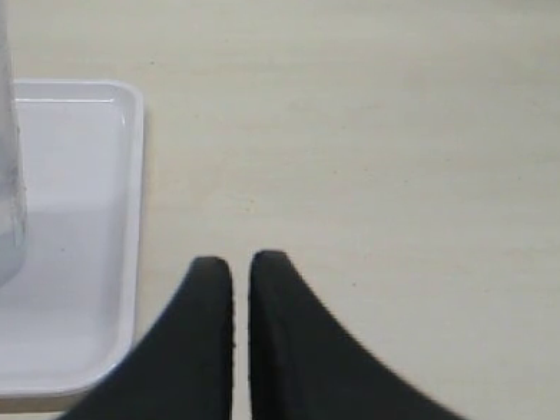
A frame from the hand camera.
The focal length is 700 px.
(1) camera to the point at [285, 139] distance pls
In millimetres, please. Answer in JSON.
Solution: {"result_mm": 500}
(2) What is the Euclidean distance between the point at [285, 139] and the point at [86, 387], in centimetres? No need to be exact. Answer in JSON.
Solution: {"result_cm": 24}
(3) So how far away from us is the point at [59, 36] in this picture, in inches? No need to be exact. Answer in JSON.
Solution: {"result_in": 23}
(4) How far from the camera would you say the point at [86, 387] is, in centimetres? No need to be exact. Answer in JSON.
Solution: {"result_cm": 32}
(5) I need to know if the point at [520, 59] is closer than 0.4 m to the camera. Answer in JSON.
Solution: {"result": false}
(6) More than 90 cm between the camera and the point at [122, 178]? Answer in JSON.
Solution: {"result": false}
